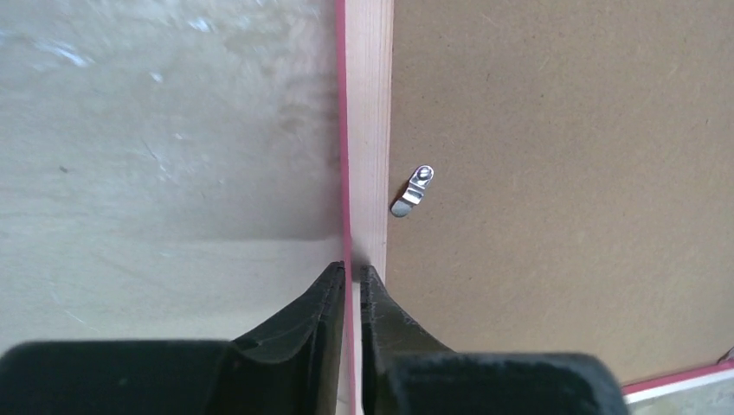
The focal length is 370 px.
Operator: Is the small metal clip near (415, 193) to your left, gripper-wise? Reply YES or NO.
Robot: NO
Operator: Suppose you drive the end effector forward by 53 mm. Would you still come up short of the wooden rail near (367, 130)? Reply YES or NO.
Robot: NO
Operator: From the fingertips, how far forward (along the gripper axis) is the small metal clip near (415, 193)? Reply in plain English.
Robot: Around 30 mm forward.
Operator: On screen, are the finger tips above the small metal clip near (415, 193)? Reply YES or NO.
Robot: NO.
